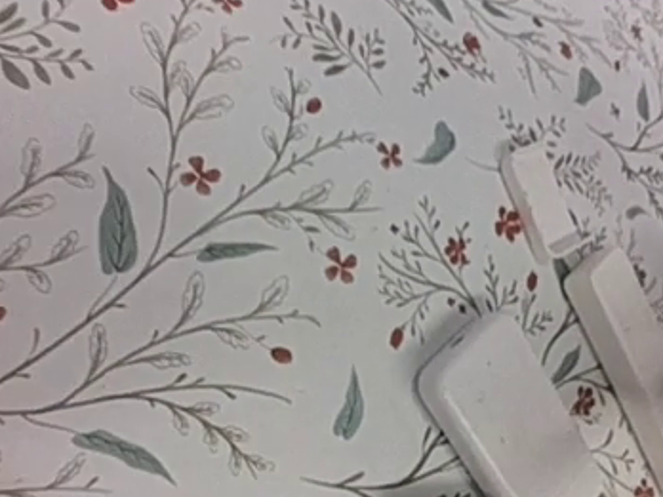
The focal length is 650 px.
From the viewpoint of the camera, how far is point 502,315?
10.11 inches

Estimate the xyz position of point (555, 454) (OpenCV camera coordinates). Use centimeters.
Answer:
(9.4, 8.8, 25.5)

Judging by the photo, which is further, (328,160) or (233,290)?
(328,160)

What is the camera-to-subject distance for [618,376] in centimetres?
29.7

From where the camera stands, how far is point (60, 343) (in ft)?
0.622

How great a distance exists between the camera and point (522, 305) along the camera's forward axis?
0.287 m

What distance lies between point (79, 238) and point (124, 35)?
77 mm

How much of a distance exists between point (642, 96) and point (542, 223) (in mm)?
161

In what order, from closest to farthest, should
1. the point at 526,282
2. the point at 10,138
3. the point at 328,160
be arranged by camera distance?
1. the point at 10,138
2. the point at 328,160
3. the point at 526,282

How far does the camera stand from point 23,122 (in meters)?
0.198

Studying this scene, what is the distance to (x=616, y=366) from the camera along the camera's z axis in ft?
0.969

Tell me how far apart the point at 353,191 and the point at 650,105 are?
249 mm

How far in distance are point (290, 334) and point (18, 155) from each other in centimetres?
11.2

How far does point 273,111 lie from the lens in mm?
245

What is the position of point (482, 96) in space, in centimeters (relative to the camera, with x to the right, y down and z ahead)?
(7.3, -7.5, 30.4)

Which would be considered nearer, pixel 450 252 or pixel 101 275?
pixel 101 275

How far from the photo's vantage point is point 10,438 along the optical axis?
176 mm

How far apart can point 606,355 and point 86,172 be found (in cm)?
24.8

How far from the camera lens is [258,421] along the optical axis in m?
0.216

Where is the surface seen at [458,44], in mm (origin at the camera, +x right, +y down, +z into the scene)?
(60, -100, 304)

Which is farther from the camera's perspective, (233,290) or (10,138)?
(233,290)

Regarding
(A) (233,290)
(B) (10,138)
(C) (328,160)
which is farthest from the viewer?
(C) (328,160)

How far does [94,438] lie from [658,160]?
0.356 meters
